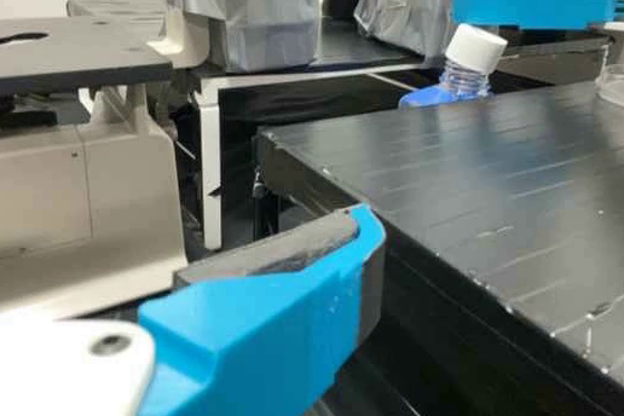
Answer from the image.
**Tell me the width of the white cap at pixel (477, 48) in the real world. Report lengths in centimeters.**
Approximately 4 centimeters.

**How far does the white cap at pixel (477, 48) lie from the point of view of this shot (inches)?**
Roughly 15 inches from the viewpoint.

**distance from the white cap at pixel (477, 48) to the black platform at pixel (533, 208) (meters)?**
The distance is about 0.18 meters.

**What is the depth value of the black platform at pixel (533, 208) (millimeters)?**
223 millimeters, roughly.

